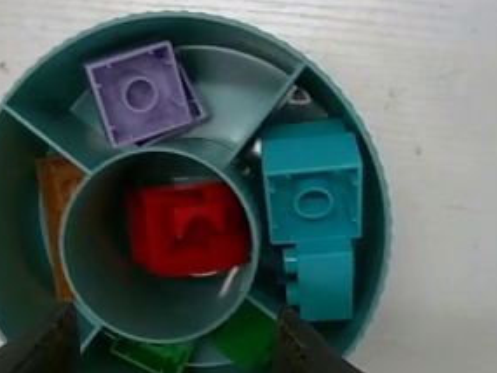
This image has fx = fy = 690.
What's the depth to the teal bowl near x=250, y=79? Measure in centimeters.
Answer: 28.9 cm
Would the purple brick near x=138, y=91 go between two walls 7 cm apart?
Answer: yes
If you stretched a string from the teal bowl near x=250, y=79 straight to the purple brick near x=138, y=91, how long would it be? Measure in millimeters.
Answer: 58 mm
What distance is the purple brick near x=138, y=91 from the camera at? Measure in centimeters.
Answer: 25.2 cm
